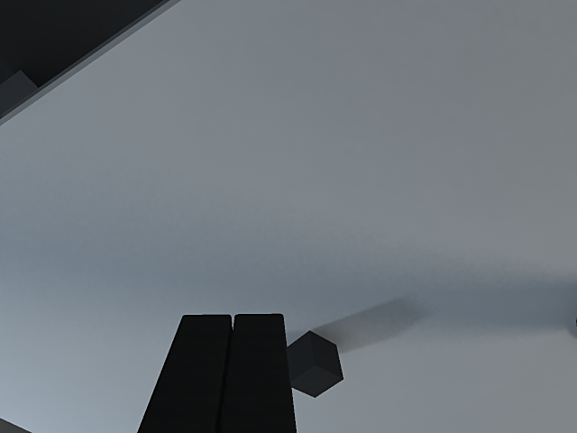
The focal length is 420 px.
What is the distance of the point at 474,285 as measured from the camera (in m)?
0.27

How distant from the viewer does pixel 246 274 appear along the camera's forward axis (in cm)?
24.6

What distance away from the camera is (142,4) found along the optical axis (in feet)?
2.94

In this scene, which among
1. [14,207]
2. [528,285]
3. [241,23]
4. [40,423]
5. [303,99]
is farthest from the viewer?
[40,423]

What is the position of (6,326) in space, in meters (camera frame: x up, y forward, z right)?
(-0.067, 0.254, -0.172)

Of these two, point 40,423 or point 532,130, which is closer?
point 532,130

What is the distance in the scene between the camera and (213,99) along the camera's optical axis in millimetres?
181

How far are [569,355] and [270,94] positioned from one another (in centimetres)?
31.8

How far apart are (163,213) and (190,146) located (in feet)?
0.14

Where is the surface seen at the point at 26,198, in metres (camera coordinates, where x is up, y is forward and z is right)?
(0.009, 0.202, -0.127)

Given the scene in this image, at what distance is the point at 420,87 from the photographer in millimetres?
186

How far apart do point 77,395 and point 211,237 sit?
18.0 centimetres

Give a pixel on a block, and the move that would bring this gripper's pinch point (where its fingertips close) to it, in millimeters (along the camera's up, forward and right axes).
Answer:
[314,364], offset (-67, 173, 27)

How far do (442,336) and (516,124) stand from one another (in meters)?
0.16

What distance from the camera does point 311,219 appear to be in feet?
0.74

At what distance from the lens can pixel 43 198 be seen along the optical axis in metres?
0.20

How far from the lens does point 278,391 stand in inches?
2.67

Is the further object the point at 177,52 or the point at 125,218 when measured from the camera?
the point at 125,218
